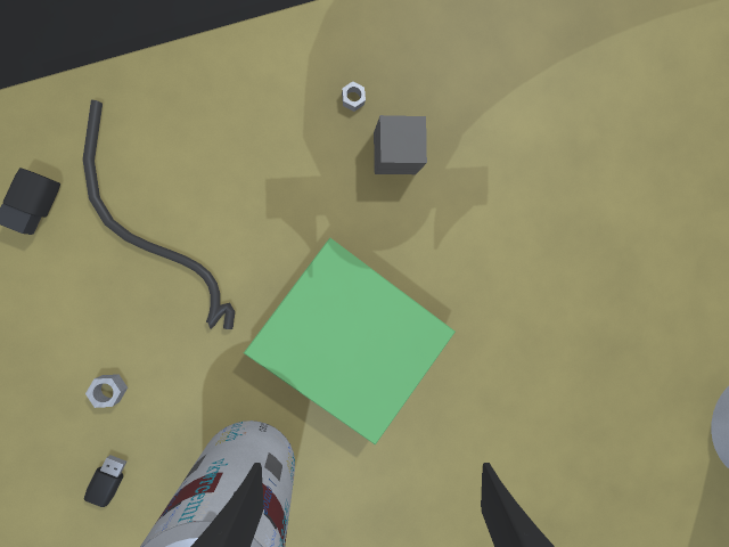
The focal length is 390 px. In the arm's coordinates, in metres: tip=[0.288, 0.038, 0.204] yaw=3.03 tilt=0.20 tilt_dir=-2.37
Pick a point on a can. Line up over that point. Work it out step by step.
Can: at (223, 481)
Where the gripper would land: (344, 374)
Gap right in the image ≈ -0.065 m
Gap up in the image ≈ -0.037 m
Image right, in the arm's axes = (cos(yaw), sin(yaw)) = (cos(3.03), sin(3.03)) = (-0.994, 0.111)
Image up, in the arm's axes = (-sin(yaw), cos(yaw)) = (-0.111, -0.994)
Move = gap right × image right + gap up × image up = -0.065 × (-0.994, 0.111) + (-0.037) × (-0.111, -0.994) = (0.069, 0.030) m
Goal = tip + move = (0.288, 0.038) + (0.069, 0.030) = (0.357, 0.068) m
Length of the move = √(0.069² + 0.030²) = 0.075 m
Lined up already (within 0.02 m)? 0.075 ≥ 0.02, so no
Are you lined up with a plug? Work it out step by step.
Plug: at (105, 482)
Where the gripper would land: (344, 374)
Gap right in the image ≈ -0.161 m
Gap up in the image ≈ -0.071 m
Image right, in the arm's axes = (cos(yaw), sin(yaw)) = (cos(3.03), sin(3.03)) = (-0.994, 0.111)
Image up, in the arm's axes = (-sin(yaw), cos(yaw)) = (-0.111, -0.994)
Move = gap right × image right + gap up × image up = -0.161 × (-0.994, 0.111) + (-0.071) × (-0.111, -0.994) = (0.168, 0.053) m
Goal = tip + move = (0.288, 0.038) + (0.168, 0.053) = (0.456, 0.091) m
Length of the move = √(0.168² + 0.053²) = 0.176 m
Lined up (within 0.02 m)? 0.176 ≥ 0.02, so no
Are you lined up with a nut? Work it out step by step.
Nut: at (97, 392)
Where the gripper would land: (344, 374)
Gap right in the image ≈ -0.168 m
Gap up in the image ≈ -0.012 m
Image right, in the arm's axes = (cos(yaw), sin(yaw)) = (cos(3.03), sin(3.03)) = (-0.994, 0.111)
Image up, in the arm's axes = (-sin(yaw), cos(yaw)) = (-0.111, -0.994)
Move = gap right × image right + gap up × image up = -0.168 × (-0.994, 0.111) + (-0.012) × (-0.111, -0.994) = (0.168, -0.007) m
Goal = tip + move = (0.288, 0.038) + (0.168, -0.007) = (0.456, 0.031) m
Length of the move = √(0.168² + (-0.007)²) = 0.168 m
Lined up (within 0.02 m)? 0.168 ≥ 0.02, so no
